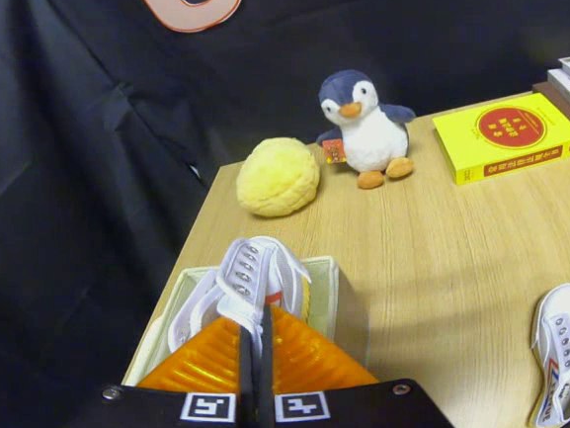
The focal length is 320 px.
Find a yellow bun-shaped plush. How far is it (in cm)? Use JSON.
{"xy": [279, 175], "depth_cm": 54.2}
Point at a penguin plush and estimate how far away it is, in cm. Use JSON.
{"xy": [366, 126], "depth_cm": 51.3}
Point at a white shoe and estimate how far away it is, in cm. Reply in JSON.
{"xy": [244, 285], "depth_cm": 14.8}
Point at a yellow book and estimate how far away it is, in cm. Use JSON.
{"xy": [506, 136], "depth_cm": 41.7}
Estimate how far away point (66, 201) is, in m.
0.77
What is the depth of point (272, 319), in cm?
12.2
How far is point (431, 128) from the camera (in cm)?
58.1
